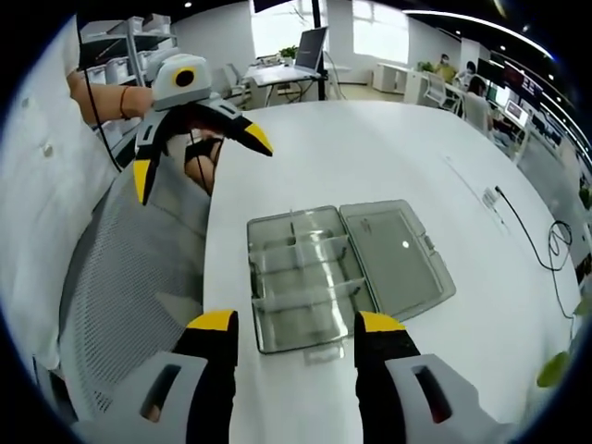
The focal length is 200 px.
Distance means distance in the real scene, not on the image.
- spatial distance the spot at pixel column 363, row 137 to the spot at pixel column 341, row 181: 21.0 centimetres
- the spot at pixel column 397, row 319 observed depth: 16.4 centimetres
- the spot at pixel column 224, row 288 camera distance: 23.8 centimetres
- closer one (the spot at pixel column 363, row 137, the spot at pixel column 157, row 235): The spot at pixel column 157, row 235
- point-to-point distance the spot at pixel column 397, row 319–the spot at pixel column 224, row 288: 21.2 centimetres
